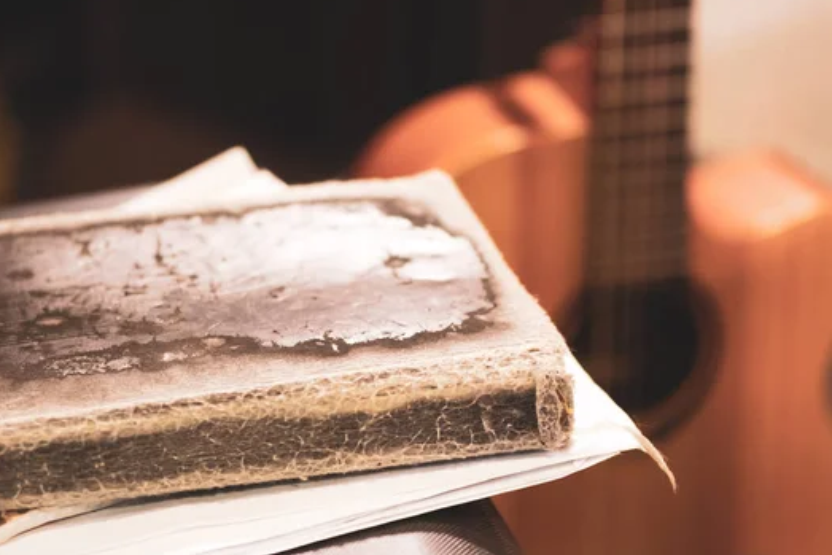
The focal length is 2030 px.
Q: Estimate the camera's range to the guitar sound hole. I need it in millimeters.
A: 1239 millimeters.
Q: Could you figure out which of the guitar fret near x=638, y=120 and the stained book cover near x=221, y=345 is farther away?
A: The guitar fret.
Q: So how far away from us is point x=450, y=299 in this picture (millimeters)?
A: 793 millimeters.
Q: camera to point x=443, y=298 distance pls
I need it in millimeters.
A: 794 millimeters.
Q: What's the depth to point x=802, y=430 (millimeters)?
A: 1271 millimeters.
